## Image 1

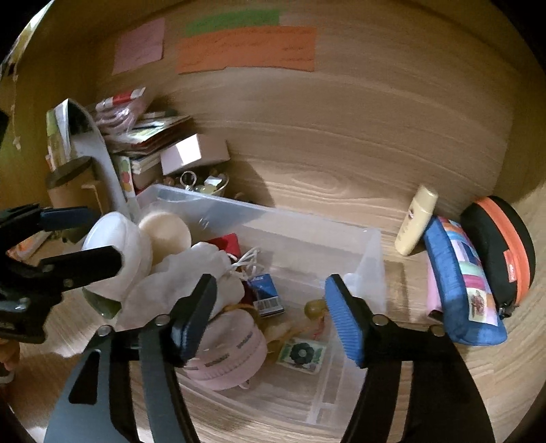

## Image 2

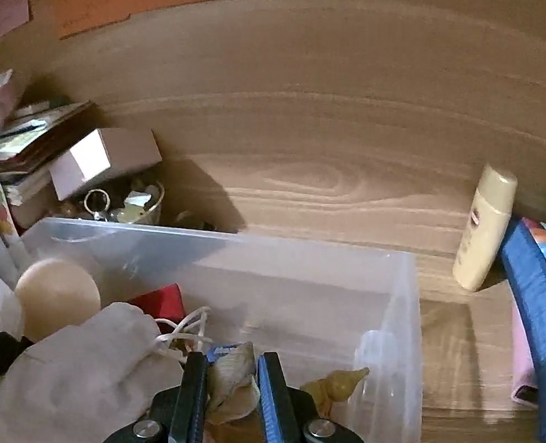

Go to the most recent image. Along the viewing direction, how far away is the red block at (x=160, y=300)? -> It's about 0.198 meters away.
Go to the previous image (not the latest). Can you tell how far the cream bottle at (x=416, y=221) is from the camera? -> 0.223 meters or so.
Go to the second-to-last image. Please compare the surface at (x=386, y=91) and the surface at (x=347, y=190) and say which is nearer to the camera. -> The surface at (x=386, y=91) is closest.
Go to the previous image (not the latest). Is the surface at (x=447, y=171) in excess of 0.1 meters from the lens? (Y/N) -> Y
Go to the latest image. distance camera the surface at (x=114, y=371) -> I'd estimate 0.118 meters.
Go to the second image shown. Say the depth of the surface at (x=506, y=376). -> 0.177 meters, roughly.
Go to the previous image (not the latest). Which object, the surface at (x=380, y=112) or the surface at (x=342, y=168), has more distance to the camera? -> Probably the surface at (x=342, y=168).
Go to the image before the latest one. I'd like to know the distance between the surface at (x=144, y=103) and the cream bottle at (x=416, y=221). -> I get 0.410 meters.
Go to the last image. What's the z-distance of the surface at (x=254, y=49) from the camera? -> Around 0.241 meters.
